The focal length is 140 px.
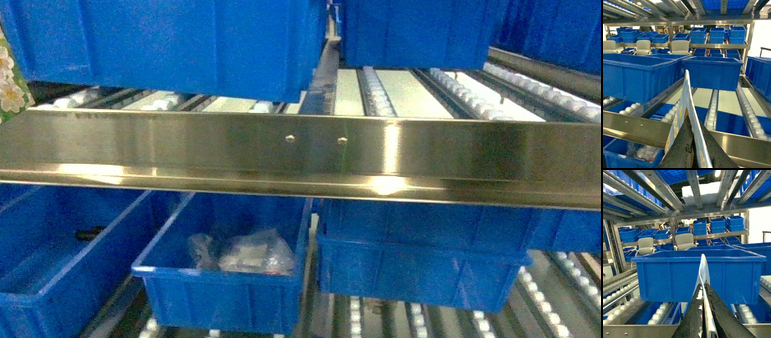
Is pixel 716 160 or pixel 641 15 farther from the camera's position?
pixel 641 15

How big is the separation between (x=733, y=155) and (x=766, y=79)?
0.488 meters

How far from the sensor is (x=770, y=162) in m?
0.372

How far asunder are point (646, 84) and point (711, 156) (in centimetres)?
53.4

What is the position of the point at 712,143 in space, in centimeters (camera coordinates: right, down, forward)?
(1.2, 3.0, 7.0)

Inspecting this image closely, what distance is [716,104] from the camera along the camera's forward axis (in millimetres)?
689

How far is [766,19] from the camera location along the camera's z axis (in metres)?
1.101

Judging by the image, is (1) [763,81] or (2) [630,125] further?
(1) [763,81]

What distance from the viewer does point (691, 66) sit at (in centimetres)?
87.9

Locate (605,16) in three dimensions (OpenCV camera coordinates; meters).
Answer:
(-0.718, -0.602, 1.211)

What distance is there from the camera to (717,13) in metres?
1.083

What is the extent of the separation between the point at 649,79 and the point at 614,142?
0.596 metres

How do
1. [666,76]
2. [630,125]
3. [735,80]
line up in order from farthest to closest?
[735,80] → [666,76] → [630,125]

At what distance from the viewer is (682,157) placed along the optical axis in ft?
0.201

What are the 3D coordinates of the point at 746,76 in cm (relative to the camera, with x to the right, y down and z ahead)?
(47.1, -5.7, 115.4)

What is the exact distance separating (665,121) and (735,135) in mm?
252

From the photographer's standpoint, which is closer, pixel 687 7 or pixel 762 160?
pixel 762 160

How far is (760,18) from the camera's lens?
3.448 ft

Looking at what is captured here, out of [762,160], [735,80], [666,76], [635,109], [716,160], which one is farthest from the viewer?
[735,80]

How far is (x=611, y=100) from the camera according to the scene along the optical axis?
0.625 m

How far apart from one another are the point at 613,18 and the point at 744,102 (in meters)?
1.309

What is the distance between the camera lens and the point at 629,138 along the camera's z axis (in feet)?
1.559

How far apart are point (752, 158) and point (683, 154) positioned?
0.398 meters
